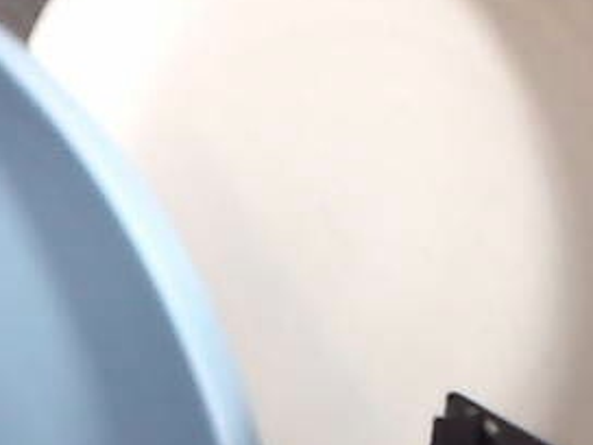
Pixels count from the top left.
Query: How far do you reckon the spot at (x=295, y=136) is from the cream-white plate at (x=419, y=230)? Roughly is fine.
Result: 4 cm.
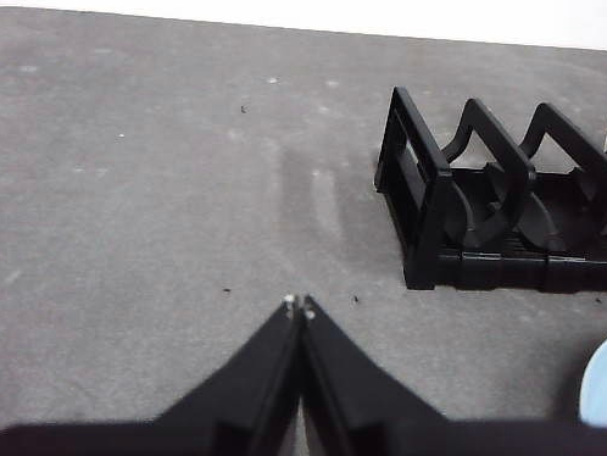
Query: How far do you reckon the spot at (x=16, y=61) is from the spot at (x=524, y=50)? Roughly is fine.
Result: 63 cm.
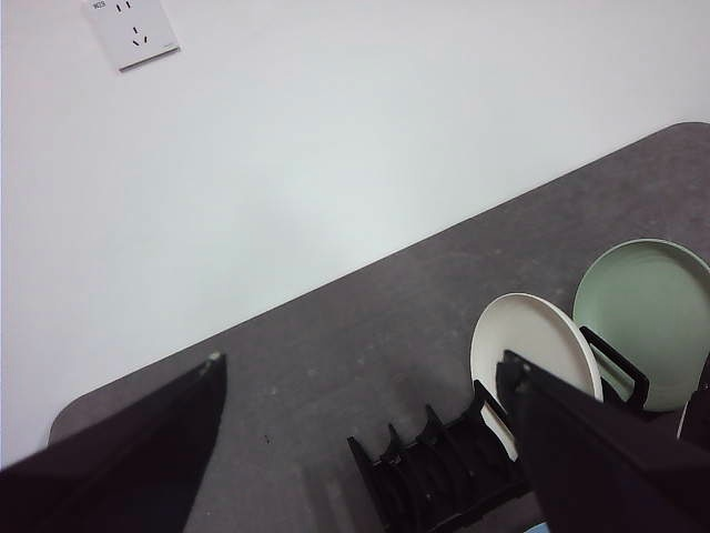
Query: How far do you reckon the rack at (x=444, y=479) is from the spot at (x=276, y=149)? Roughly is fine.
Result: 54 cm.
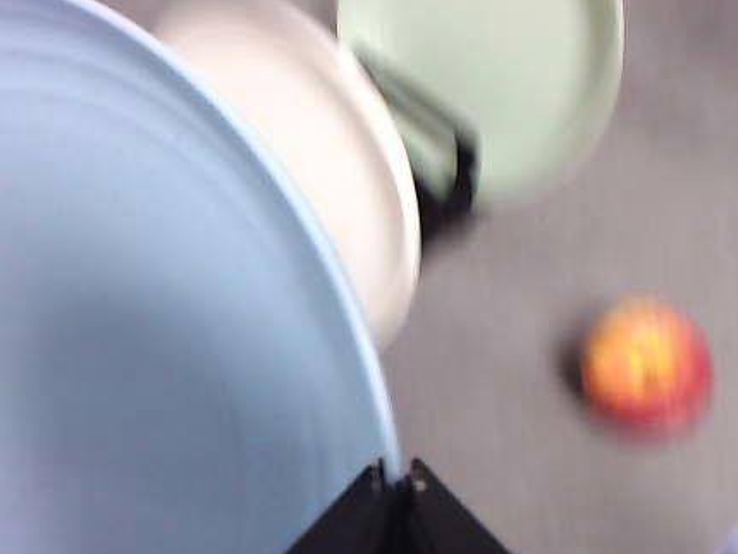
Query: How far do you reckon the large round matte light-blue plate at (x=57, y=360) is from the spot at (x=30, y=444)? Roughly is fine.
Result: 2 cm.
